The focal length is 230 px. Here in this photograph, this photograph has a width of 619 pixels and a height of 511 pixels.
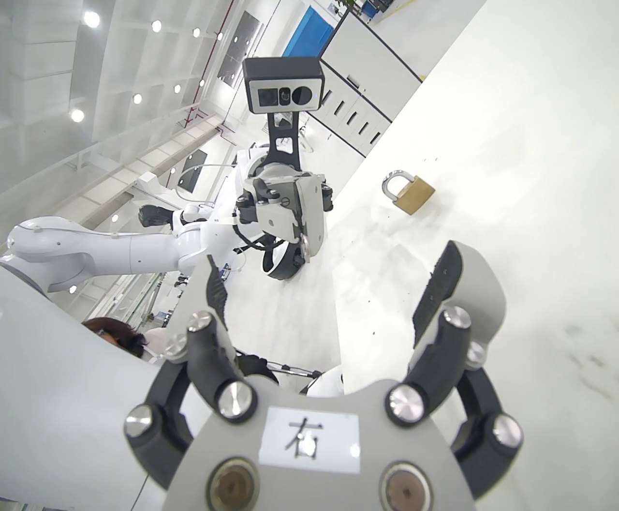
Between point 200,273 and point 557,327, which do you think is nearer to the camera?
point 200,273

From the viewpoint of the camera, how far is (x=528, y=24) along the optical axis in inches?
9.99

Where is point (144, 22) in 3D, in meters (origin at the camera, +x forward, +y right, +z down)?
(3.083, -2.502, -3.299)

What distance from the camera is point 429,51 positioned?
2209 mm

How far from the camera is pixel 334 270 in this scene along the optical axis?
1.442 ft

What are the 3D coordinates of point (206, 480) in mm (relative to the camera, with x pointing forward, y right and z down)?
(45, -23, 50)

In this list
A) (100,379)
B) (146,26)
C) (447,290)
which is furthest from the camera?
(146,26)

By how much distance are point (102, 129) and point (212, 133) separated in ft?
7.650

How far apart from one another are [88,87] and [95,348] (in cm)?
439.4

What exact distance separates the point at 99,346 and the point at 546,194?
59.9 cm

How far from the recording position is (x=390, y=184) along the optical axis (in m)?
0.389

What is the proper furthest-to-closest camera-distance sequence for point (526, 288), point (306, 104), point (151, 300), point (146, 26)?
point (151, 300), point (146, 26), point (306, 104), point (526, 288)

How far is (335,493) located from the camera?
0.143 feet

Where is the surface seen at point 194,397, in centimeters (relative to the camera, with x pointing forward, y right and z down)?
(34.1, -18.0, 23.5)

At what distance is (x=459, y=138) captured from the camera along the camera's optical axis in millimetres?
288

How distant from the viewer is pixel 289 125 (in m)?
0.245

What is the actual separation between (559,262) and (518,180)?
87 millimetres

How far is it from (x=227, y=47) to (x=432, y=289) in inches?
265.48

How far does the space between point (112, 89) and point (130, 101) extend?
46.8 cm

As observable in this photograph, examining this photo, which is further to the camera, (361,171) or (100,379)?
(361,171)

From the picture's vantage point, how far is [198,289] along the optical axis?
0.307 feet

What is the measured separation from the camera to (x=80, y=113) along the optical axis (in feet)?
9.729

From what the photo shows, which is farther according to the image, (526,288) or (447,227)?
(447,227)
